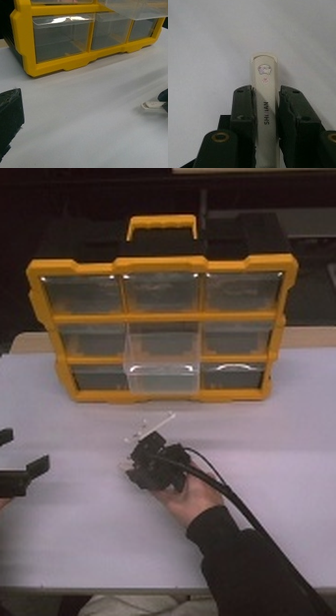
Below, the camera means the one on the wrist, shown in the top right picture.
(1) I want to know how far the slim cream-coloured nail clipper located at [264, 102] is from the camera. Reply in plain English.
Solution: It's about 0.090m away.
(2) How far is the spot at [265, 167] from where the picture was taken? Reply in plain English.
Solution: Close to 0.084m.
(3) What's the depth to the spot at [251, 24]? Reply in plain English.
Solution: It's roughly 0.160m from the lens.
(4) What's farther from the viewpoint: the spot at [198, 45] or the spot at [289, 116]? Reply in plain English.
Solution: The spot at [198, 45], by depth.
(5) what is distance of the spot at [289, 9] to the camera
Reply in plain English.
Solution: It's 0.164m away.
(6) Quick one: the spot at [272, 22] or the spot at [305, 145], which is farther out from the camera? Reply in plain English.
Solution: That's the spot at [272, 22].
(7) In the actual world, the slim cream-coloured nail clipper located at [264, 102] is how far from the spot at [289, 9]? Reply in plain English.
Solution: 0.101m
